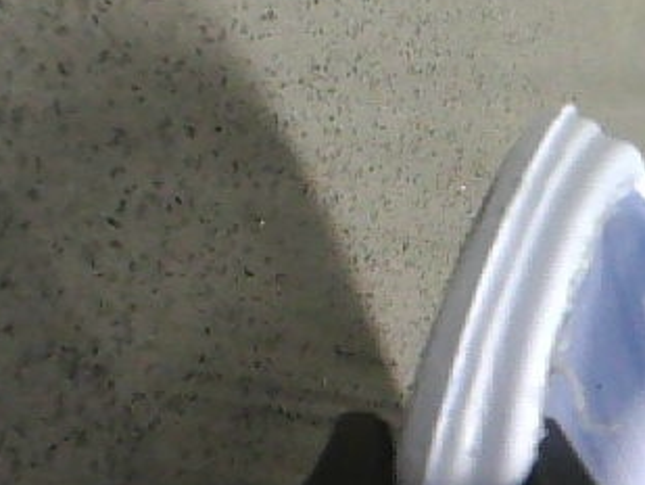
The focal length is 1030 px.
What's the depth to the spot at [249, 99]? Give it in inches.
9.2 in
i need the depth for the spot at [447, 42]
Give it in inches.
13.2 in
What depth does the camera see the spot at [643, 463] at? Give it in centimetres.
16.1 cm
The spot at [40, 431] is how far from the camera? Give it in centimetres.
18.5 cm
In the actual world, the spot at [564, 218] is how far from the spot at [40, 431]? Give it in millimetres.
108 mm
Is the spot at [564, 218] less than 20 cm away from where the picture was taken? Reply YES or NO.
YES
